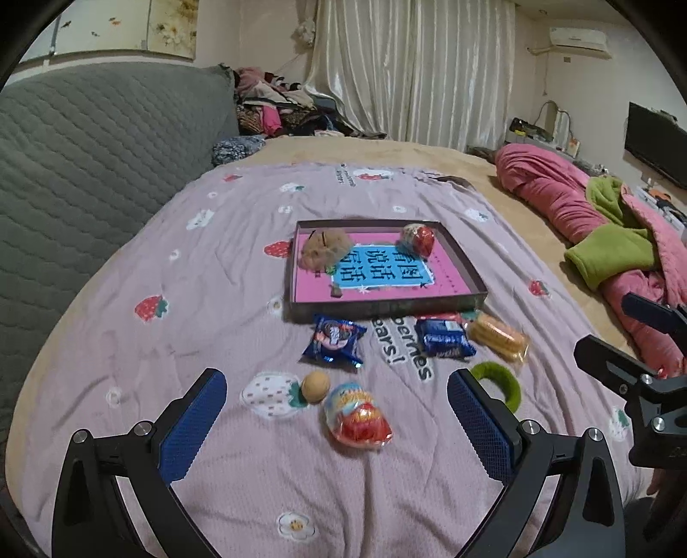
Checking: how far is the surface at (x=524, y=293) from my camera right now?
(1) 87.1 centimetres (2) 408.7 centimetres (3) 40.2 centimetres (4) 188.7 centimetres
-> (3)
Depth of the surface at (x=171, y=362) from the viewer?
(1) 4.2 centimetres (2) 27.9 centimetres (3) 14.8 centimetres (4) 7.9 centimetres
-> (2)
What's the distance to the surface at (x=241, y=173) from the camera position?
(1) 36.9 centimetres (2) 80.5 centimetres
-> (2)
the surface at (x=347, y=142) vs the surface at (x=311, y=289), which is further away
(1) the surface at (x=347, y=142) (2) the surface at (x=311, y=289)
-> (1)
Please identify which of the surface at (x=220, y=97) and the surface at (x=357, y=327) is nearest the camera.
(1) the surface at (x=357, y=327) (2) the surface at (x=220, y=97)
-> (1)
